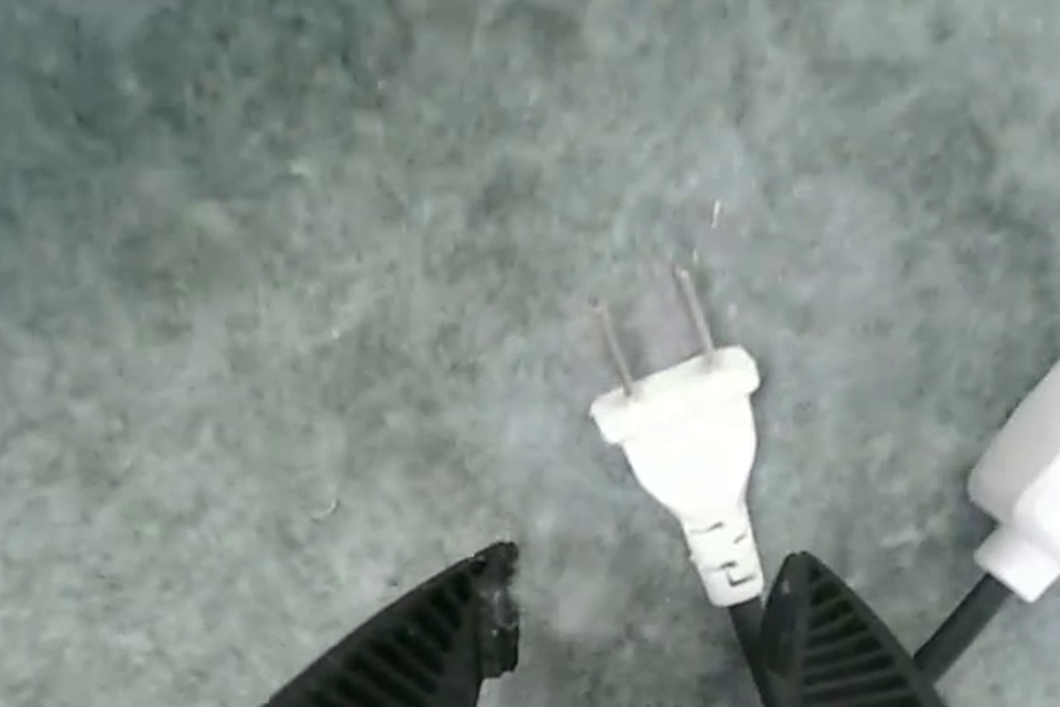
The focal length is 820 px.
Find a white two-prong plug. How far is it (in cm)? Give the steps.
Pixel: (681, 431)
Edges: (637, 480), (752, 405)
Size in pixels = √((752 − 637)² + (480 − 405)²) = 137 px
Actual size ≈ 2.1 cm
Depth = focal length × actual size ÷ size in pixels = 820 × 2.1 ÷ 137 = 12.6 cm
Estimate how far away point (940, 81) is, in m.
0.123
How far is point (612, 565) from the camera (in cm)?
13.3
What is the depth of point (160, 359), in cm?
11.9
